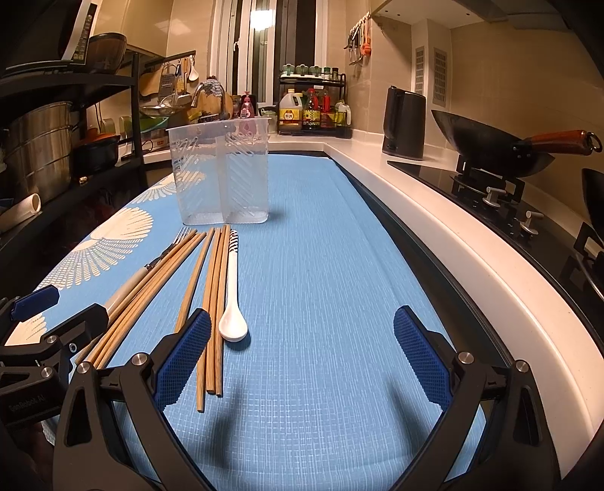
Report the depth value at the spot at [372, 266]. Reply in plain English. Somewhere near 10.0in.
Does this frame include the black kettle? Yes.
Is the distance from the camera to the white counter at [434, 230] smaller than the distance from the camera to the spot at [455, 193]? Yes.
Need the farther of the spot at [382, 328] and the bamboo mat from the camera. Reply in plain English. No bamboo mat in view, so I can't say.
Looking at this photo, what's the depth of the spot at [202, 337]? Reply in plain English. Looks like 3.8in.
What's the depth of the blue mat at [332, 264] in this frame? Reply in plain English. Approximately 10.1in.
